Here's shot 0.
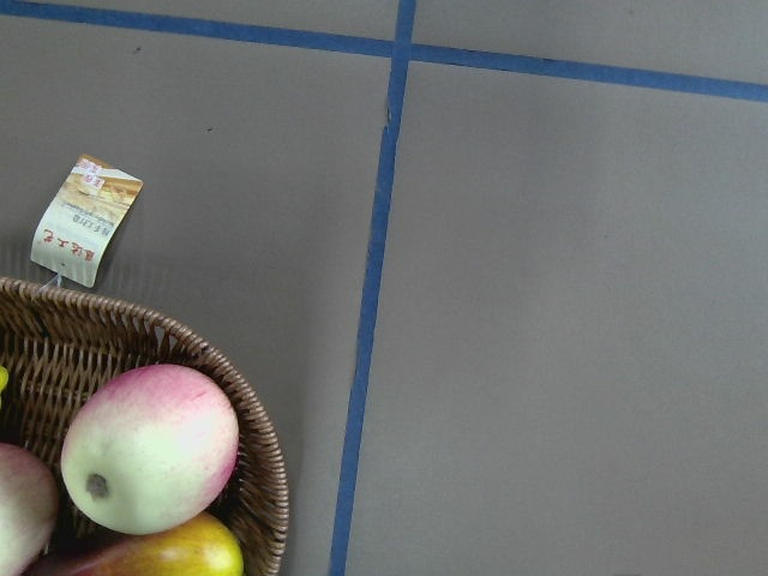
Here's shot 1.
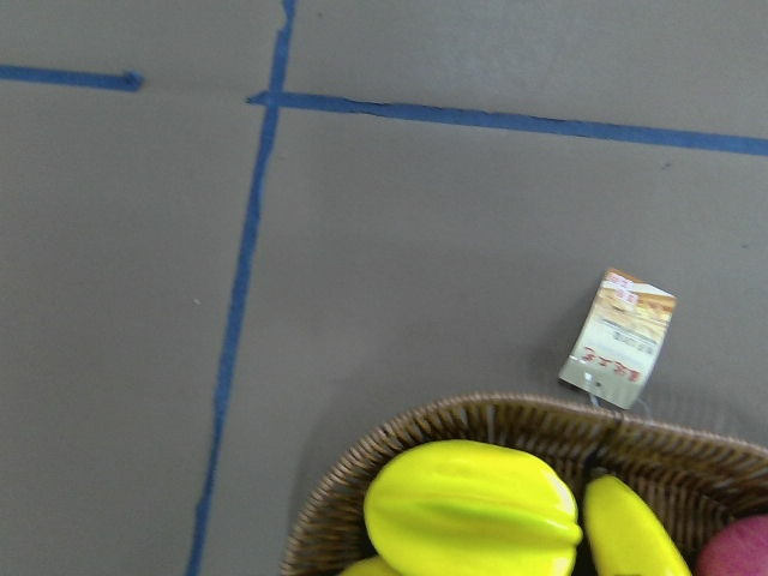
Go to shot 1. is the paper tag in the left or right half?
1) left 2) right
2)
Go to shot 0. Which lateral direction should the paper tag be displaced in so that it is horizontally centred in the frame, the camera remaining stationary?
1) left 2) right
2)
